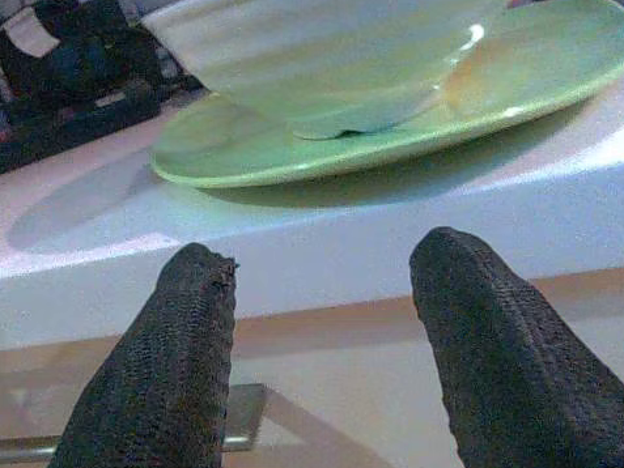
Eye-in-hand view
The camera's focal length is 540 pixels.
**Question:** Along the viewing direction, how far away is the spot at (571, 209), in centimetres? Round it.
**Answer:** 17 centimetres

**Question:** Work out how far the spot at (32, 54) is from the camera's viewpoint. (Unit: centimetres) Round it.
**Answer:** 55 centimetres

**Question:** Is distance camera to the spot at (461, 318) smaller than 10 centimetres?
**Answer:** Yes

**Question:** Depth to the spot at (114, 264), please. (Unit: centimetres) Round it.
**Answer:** 20 centimetres

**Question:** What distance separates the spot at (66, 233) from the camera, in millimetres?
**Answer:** 237 millimetres

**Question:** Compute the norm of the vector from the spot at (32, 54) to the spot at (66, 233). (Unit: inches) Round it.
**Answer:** 16 inches

